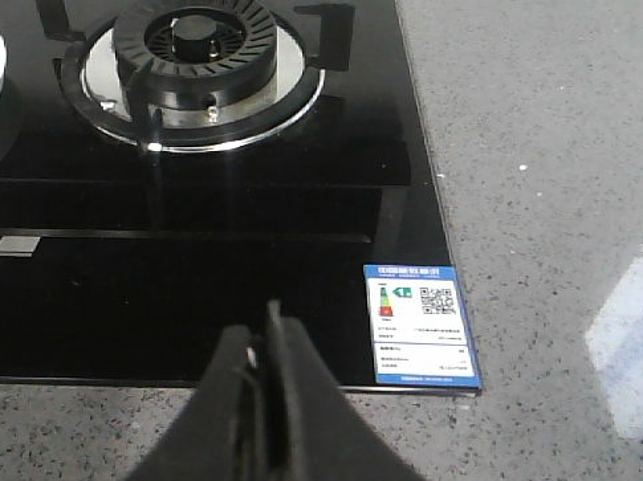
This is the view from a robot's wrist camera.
| jaw tip to the label sticker at (422,342) distance | 8.2 inches |
